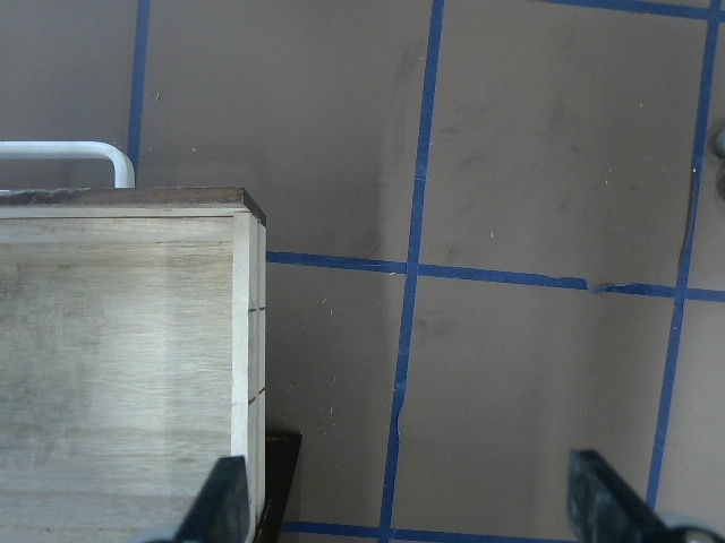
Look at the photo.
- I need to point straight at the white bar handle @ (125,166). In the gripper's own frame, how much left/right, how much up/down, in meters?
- Move the gripper 0.156 m left and 0.105 m up.
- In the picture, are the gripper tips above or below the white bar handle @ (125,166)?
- In the picture, the gripper tips are below the white bar handle @ (125,166).
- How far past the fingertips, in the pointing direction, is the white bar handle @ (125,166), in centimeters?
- Still 16.3 cm.
